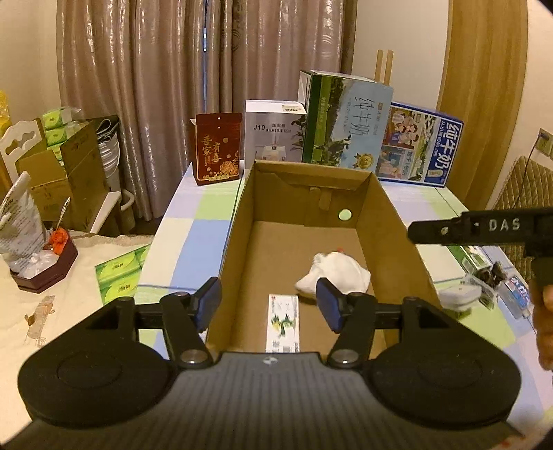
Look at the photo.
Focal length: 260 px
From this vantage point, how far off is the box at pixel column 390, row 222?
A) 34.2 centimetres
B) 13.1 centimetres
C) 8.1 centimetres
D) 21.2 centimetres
A
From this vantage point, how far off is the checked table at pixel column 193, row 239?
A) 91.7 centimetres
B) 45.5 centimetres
B
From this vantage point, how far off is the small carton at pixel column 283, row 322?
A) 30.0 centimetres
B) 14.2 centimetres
A
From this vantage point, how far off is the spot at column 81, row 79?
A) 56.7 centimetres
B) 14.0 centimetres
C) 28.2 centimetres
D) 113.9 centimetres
D
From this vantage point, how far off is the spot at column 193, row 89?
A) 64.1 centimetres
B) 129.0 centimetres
B
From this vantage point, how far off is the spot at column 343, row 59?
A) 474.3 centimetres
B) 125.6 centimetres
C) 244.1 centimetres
B
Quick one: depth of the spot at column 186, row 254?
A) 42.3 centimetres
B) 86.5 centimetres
A
